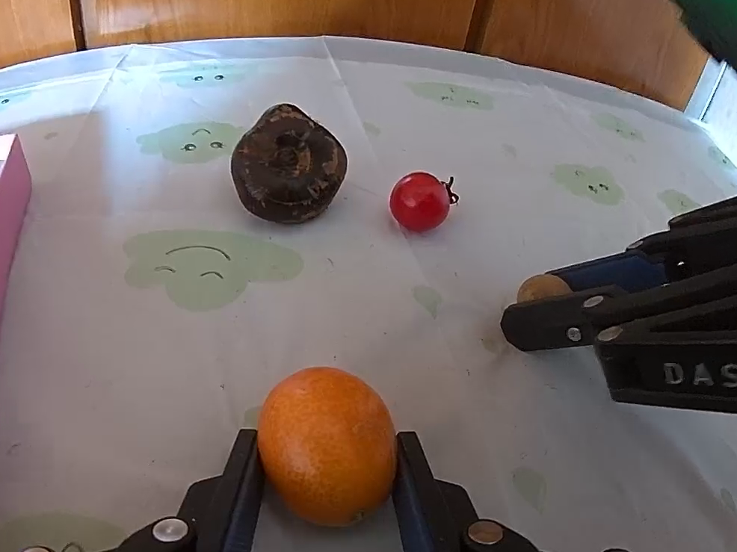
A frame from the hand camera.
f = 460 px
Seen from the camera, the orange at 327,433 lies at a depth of 0.099 meters.
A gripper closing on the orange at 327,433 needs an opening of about 0.033 meters.
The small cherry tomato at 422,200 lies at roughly 0.183 meters from the camera.
